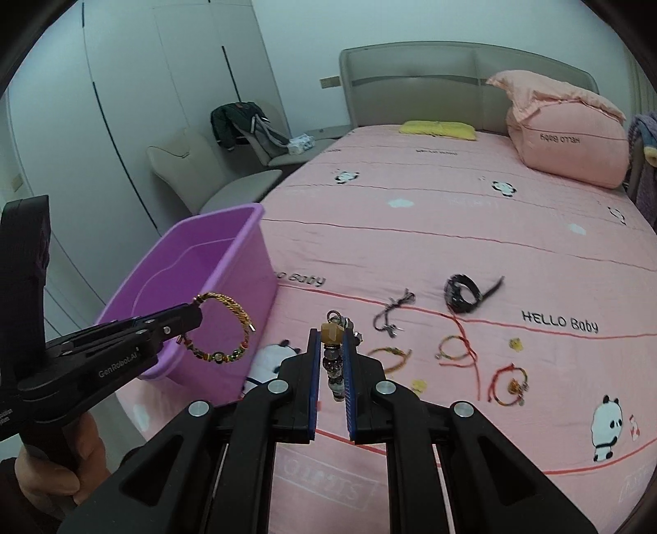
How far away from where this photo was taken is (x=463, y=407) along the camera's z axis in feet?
0.205

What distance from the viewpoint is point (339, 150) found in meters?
1.205

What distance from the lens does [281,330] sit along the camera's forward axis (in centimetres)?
44.9

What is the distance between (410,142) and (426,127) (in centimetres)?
26.2

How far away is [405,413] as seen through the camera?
0.064 m

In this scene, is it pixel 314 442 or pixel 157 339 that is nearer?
pixel 157 339

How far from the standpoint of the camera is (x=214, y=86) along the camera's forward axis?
1205 millimetres

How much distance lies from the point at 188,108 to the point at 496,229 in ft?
5.577

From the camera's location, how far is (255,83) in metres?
1.499

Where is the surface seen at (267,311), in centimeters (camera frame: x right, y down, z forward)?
(-12.2, 6.1, 48.0)

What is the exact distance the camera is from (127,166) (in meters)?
0.886

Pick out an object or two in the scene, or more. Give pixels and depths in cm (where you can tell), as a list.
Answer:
- bin [230,246]
- pink folded quilt [566,139]
- yellow pillow [439,128]: 120.0 cm
- black watch [464,294]: 42.2 cm
- pink bed sheet [451,229]: 56.7 cm
- black cord [399,301]

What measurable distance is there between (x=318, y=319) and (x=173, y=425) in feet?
1.309

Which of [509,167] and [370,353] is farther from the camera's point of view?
[509,167]

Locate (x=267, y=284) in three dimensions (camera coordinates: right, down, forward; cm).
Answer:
(-12.2, 0.9, 48.1)

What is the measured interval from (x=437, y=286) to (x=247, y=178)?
4.022 ft

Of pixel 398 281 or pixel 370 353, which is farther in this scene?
pixel 398 281

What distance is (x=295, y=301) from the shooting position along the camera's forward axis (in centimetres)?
49.5
